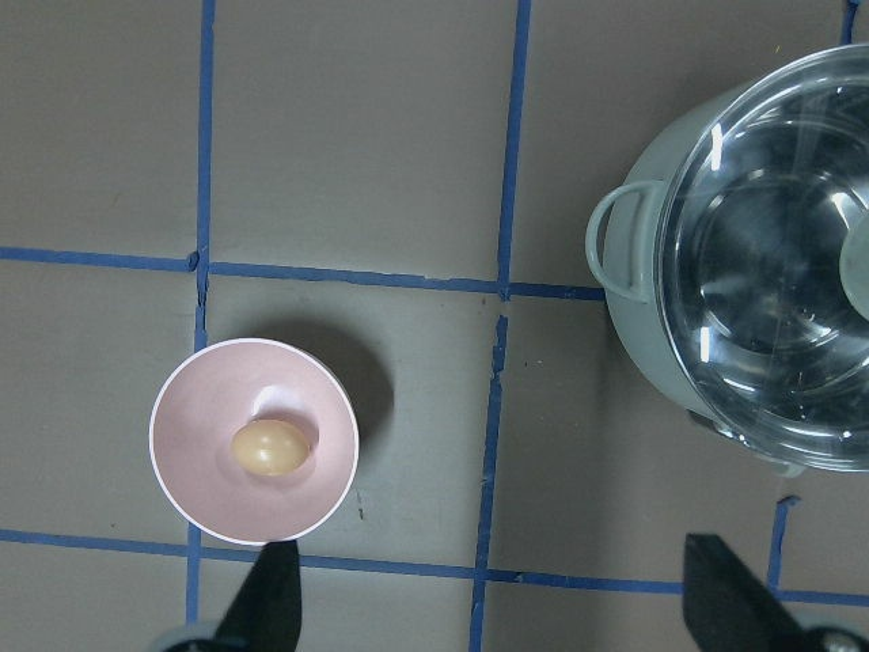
Seen from the reverse side of a transparent slide of this photo, which side of the lid is the egg at (269, 446) on: right or left? Format: JSON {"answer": "right"}
Seen from the reverse side of a transparent slide of this photo, which side of the lid is the egg at (269, 446) on: right or left? Format: JSON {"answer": "right"}
